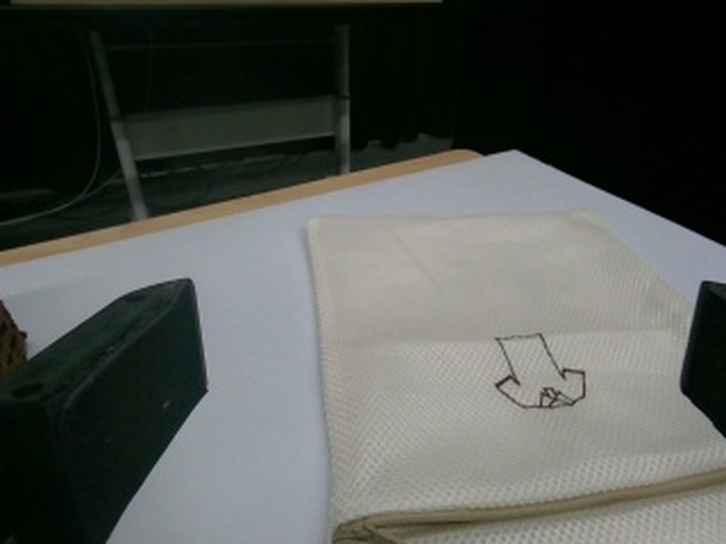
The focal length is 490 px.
In this image, the depth of the surface at (237, 522) is roughly 24.4 cm.
Going straight from the surface at (343, 55) to the surface at (404, 481) covers 166.4 cm.
Of the two, the surface at (132, 511) and the surface at (286, 293), the farther is the surface at (286, 293).
For the surface at (87, 336) versus the surface at (307, 495), closer to the camera is the surface at (87, 336).
The distance between the camera and the surface at (343, 55) comes out to 167.9 cm.
